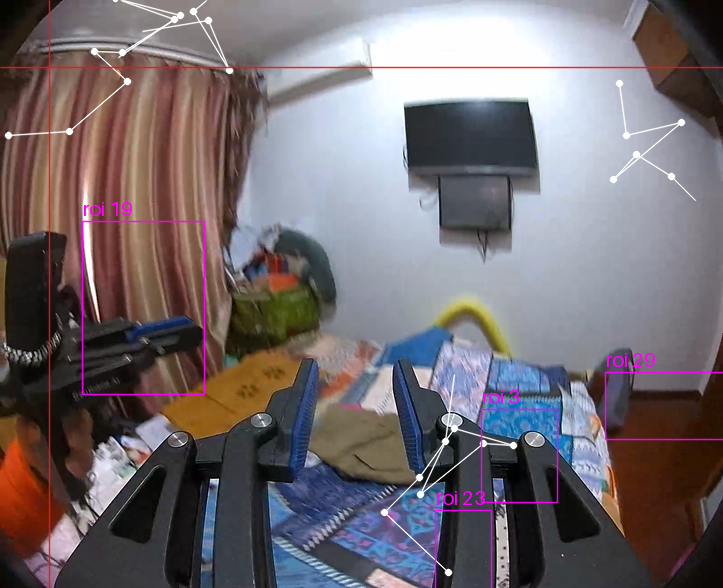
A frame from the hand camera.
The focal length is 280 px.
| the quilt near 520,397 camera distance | 2 feet |
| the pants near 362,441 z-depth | 2 feet |
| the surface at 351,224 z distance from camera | 6 feet |
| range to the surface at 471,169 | 4 feet |
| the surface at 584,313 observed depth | 4 feet |
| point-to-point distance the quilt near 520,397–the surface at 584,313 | 3 feet |
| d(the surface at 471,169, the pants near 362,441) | 4 feet |
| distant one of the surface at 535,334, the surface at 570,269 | The surface at 535,334 |
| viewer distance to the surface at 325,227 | 6 feet |
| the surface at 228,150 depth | 6 feet |
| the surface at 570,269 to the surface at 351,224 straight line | 4 feet |
